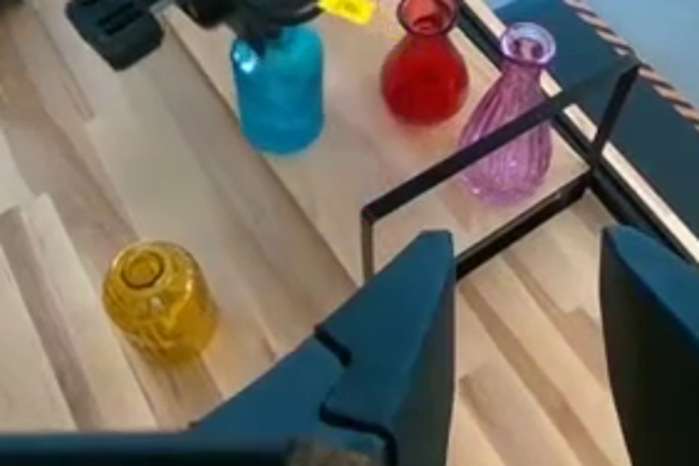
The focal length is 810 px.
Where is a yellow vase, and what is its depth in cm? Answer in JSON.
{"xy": [159, 308], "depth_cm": 49.0}
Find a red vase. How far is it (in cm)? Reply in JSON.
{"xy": [425, 65], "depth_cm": 58.1}
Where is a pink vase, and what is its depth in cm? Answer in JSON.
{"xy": [506, 174], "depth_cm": 57.0}
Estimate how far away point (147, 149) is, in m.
0.648
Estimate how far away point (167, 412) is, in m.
0.535
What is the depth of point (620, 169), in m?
0.642
